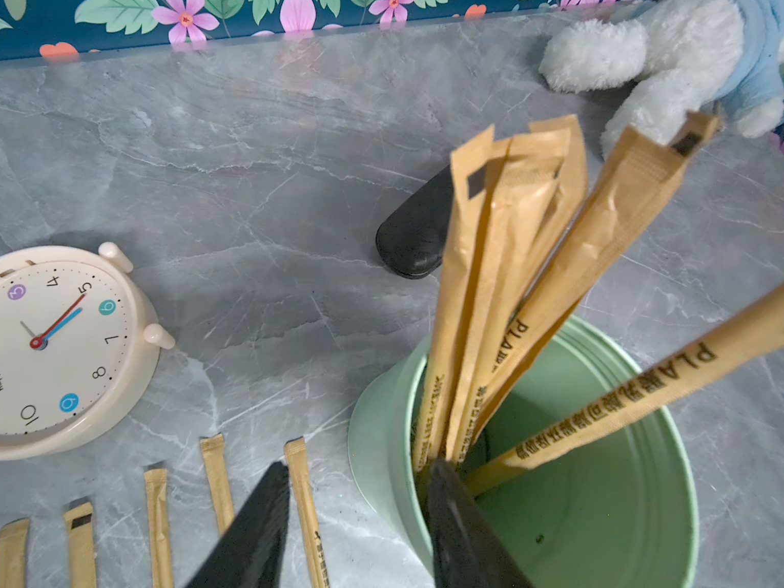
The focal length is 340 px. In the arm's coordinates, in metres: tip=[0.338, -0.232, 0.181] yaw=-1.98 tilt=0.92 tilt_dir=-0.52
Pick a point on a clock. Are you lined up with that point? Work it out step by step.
Clock: pixel (34, 354)
Where the gripper would land if lowered straight down: (330, 465)
Gap right in the picture ≈ -0.191 m
Gap up in the picture ≈ 0.060 m
Picture right, in the arm's axes = (cos(yaw), sin(yaw)) = (cos(-1.98), sin(-1.98)) = (-0.398, -0.917)
Picture up, in the arm's axes = (-sin(yaw), cos(yaw)) = (0.917, -0.398)
Move = gap right × picture right + gap up × picture up = -0.191 × (-0.398, -0.917) + 0.060 × (0.917, -0.398) = (0.131, 0.151) m
Goal = tip + move = (0.338, -0.232) + (0.131, 0.151) = (0.469, -0.081) m
Length of the move = √(0.131² + 0.151²) = 0.200 m
Lined up (within 0.02 m)? 0.200 ≥ 0.02, so no
